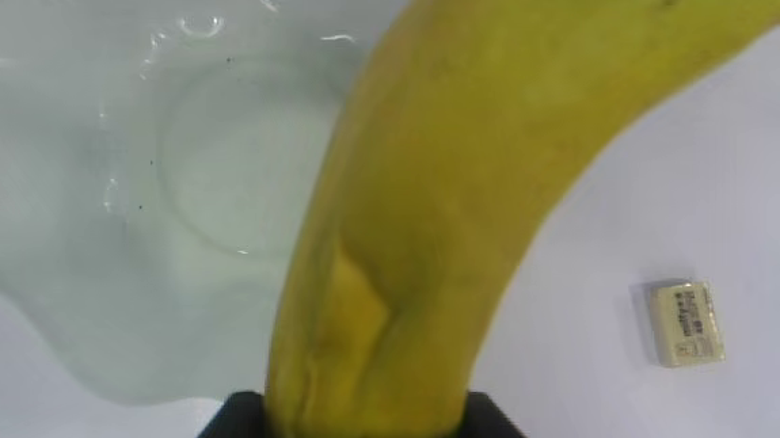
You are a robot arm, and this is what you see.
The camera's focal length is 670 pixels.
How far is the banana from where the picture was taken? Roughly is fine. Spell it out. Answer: Three inches.
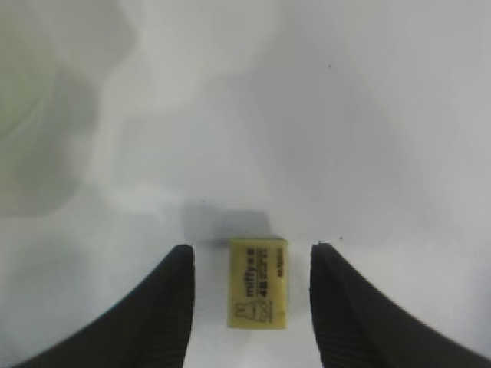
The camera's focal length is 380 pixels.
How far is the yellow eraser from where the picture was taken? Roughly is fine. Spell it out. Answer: Five inches.
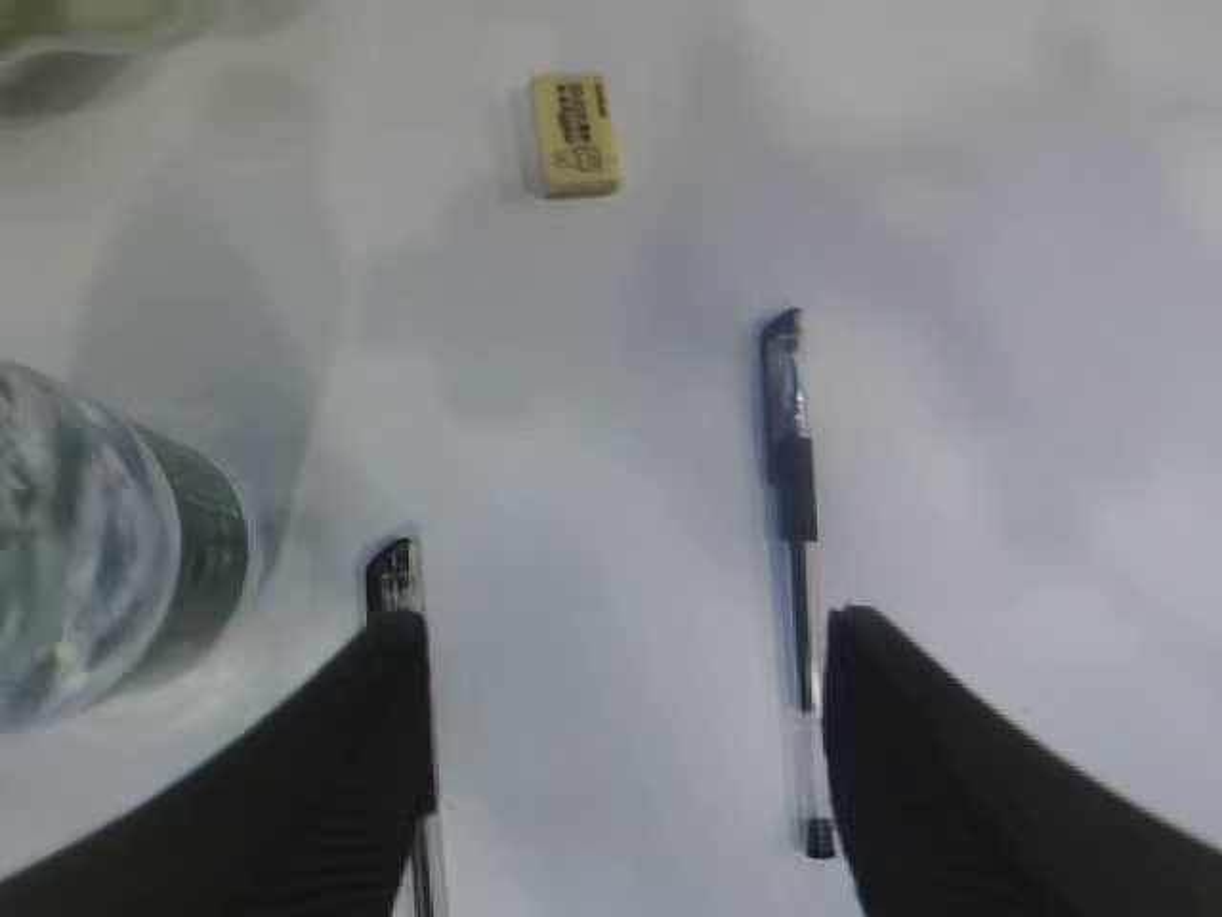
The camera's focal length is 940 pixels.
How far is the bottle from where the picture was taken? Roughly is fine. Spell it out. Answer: Six inches.
